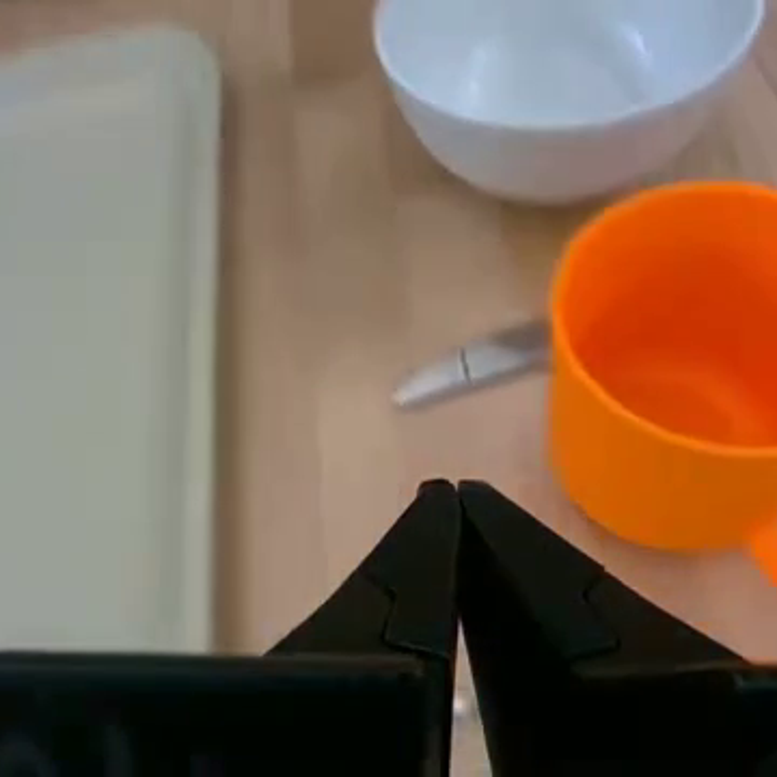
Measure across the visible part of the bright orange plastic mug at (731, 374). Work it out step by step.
Real span ≈ 11.3 cm
Opposite edges: (706, 183), (756, 560)
Span in the image = √((756 - 706)² + (560 - 183)²) = 380 px
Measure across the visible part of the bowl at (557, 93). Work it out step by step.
Real span ≈ 11.5 cm
Opposite edges: (398, 101), (715, 101)
Span in the image = 715 - 398 = 317 px
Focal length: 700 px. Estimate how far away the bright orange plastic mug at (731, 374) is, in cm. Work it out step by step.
Distance = focal length · real span / span in the image = 700 · 11.3 / 380 = 20.8 cm
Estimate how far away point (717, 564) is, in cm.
22.8
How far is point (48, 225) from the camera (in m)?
0.369
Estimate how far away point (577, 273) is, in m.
0.196
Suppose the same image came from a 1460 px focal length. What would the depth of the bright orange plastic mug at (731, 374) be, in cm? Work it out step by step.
Distance = focal length · real span / span in the image = 1460 · 11.3 / 380 = 43.4 cm
